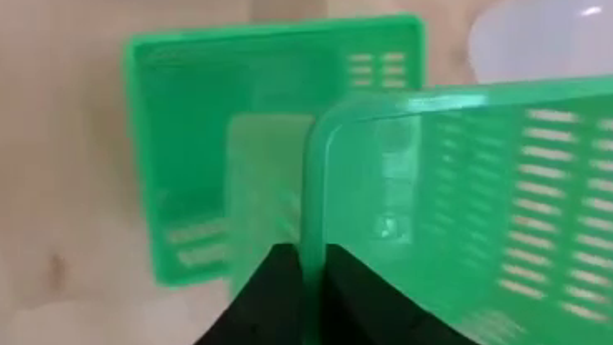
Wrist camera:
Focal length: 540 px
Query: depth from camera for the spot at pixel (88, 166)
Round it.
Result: 26 cm.
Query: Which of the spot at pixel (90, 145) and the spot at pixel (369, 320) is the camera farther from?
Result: The spot at pixel (90, 145).
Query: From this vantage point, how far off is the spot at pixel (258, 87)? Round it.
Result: 27 cm.
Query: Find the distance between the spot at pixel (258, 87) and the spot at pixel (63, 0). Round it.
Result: 10 cm.
